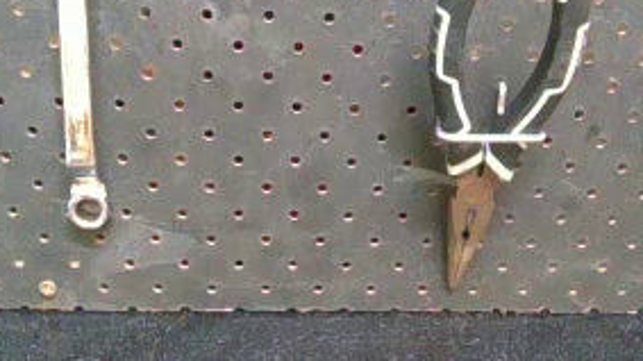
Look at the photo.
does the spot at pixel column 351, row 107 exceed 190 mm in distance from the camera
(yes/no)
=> yes
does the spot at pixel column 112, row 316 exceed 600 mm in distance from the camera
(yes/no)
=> no
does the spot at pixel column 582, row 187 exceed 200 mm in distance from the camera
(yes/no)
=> yes
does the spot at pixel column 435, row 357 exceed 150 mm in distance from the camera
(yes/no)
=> yes
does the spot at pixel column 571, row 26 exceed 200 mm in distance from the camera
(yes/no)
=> yes
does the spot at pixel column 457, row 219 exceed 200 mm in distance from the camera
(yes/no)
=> yes
